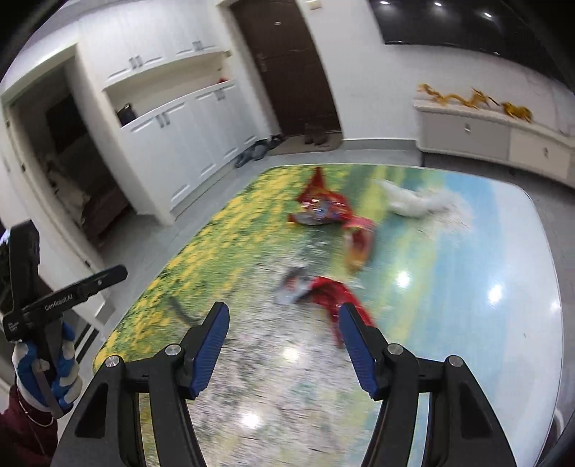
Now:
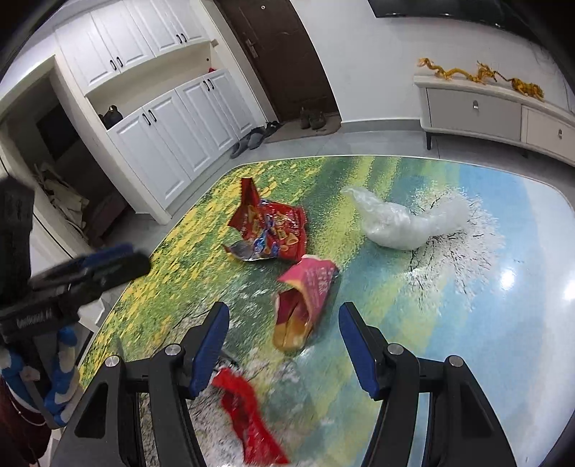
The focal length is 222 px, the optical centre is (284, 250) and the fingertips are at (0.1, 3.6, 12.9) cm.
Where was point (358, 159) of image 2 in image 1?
[377, 166]
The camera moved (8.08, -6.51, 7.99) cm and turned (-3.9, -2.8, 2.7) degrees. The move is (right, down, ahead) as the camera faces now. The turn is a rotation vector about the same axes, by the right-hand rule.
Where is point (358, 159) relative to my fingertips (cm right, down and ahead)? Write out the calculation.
Same point in image 1: (377, 166)
Lens distortion: too large to triangulate
Depth ≈ 26.5 cm
Right of the camera ≈ 9.9 cm
Down from the camera ≈ -12.1 cm
Offset = (right, down, depth) − fingertips = (9.9, -12.1, 26.5) − (0.1, 3.6, 12.9) = (9.8, -15.7, 13.6) cm
Between the fingers? no
